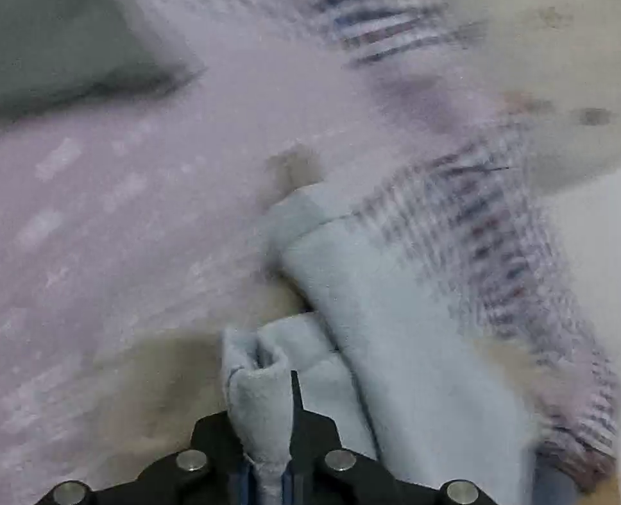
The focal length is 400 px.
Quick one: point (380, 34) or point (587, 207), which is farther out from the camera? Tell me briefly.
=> It would be point (587, 207).
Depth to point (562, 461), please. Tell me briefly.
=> Estimated at 995 mm.
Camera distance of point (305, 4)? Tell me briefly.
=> The depth is 554 mm.
